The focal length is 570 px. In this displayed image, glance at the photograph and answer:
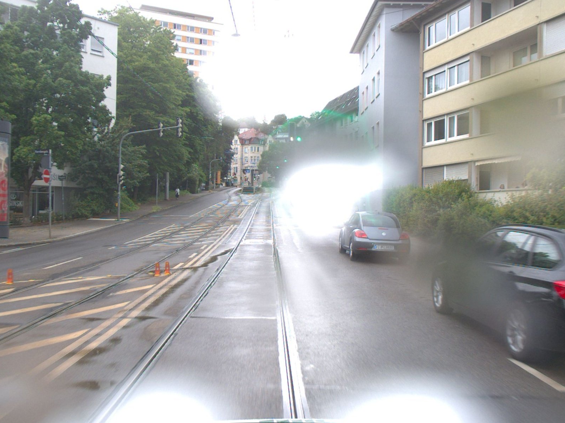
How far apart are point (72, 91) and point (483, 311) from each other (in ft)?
97.2

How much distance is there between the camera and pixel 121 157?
3783 centimetres

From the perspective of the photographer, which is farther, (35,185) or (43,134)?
(35,185)

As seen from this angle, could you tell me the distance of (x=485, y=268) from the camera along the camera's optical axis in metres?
7.44

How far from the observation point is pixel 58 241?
24170mm

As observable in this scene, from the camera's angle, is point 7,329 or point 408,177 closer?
point 7,329

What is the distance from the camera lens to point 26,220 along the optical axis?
3502 centimetres

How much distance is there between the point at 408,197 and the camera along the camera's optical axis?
29.4 meters

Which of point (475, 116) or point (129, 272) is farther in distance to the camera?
point (475, 116)

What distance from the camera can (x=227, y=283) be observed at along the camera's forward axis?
11420 mm

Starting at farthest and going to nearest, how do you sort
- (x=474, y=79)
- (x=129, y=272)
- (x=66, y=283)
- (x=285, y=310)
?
1. (x=474, y=79)
2. (x=129, y=272)
3. (x=66, y=283)
4. (x=285, y=310)

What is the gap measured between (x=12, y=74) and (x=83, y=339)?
76.4 ft

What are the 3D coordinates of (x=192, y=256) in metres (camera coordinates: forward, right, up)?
(17.65, -2.78, -1.33)

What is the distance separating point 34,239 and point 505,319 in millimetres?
21508

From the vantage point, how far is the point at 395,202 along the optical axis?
3139 cm

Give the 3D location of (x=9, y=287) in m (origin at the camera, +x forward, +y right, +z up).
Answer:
(11.00, -5.30, -1.41)

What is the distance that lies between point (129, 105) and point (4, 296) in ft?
163

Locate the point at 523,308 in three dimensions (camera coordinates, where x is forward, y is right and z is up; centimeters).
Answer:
(628, 263, -101)

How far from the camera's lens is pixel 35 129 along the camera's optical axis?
3231 cm

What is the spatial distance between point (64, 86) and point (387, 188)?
19.1 metres

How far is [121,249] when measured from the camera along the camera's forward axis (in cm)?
2034

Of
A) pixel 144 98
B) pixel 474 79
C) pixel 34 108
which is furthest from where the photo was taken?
pixel 144 98

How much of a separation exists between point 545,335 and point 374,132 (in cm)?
3620
